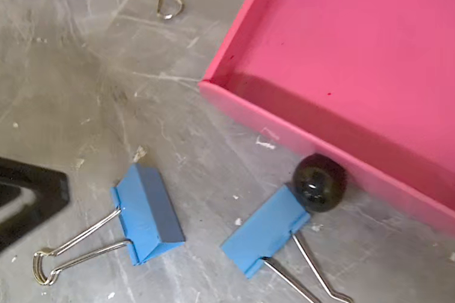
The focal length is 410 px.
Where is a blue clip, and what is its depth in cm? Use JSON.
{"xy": [144, 211], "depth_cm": 24.8}
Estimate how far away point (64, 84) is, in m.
0.295
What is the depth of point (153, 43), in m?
0.292
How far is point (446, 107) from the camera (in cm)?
24.0
